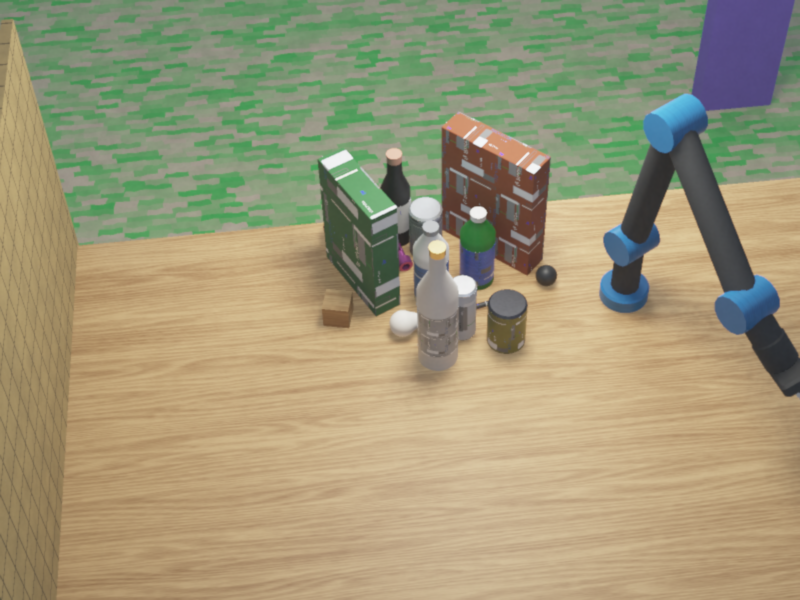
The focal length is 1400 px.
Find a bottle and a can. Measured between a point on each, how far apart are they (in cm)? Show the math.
Bottle: at (477, 249), depth ≈ 265.8 cm
Can: at (506, 321), depth ≈ 256.6 cm
Difference in the image plane ≈ 14.4 cm
Depth difference = 265.8 - 256.6 = 9.2 cm
Distance = √(difference in the image plane² + depth difference²) = √(14.4² + 9.2²) = 17.1 cm
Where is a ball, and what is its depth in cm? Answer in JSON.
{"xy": [546, 275], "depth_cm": 272.0}
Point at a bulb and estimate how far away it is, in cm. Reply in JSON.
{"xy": [403, 323], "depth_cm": 264.1}
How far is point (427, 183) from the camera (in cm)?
426.6
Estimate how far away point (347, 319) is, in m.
2.674
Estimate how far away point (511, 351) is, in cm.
263.4
